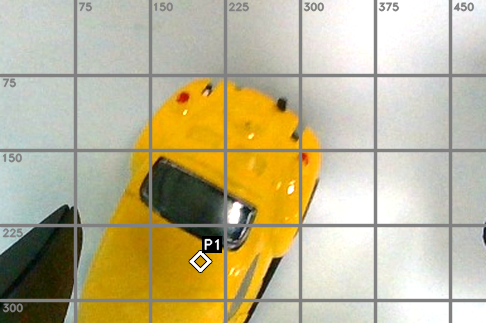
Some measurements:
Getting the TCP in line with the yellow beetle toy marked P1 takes 1.5 centimetres to the left and 1.2 centimetres down.
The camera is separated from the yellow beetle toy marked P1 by 10.5 centimetres.
